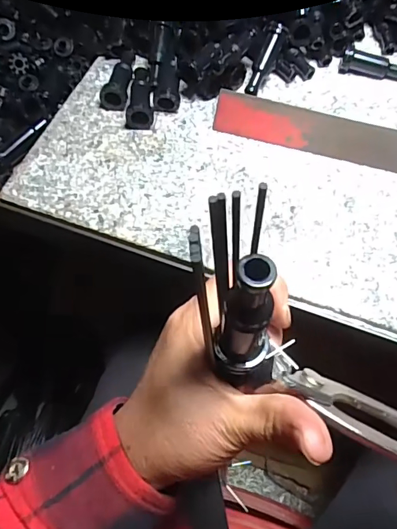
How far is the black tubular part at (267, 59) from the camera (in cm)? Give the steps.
Endpoints: (283, 25), (247, 94)
Actual size ~ 7.2 cm
Size in the image = sqrt((283 - 247)**2 + (94 - 25)**2) = 78 px
Focal length ~ 460 px
Distance from the camera = focal length * actual size / size in the image = 460 * 7.2 / 78 = 42.5 cm
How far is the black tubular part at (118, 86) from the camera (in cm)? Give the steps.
Endpoints: (120, 61), (110, 110)
Actual size ~ 4.6 cm
Size in the image = sqrt((120 - 110)**2 + (110 - 61)**2) = 50 px
Distance from the camera = focal length * actual size / size in the image = 460 * 4.6 / 50 = 42.3 cm
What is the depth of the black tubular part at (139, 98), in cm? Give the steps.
Endpoints: (139, 67), (139, 129)
Actual size ~ 5.7 cm
Size in the image = 129 - 67 = 62 px
Distance from the camera = focal length * actual size / size in the image = 460 * 5.7 / 62 = 42.3 cm
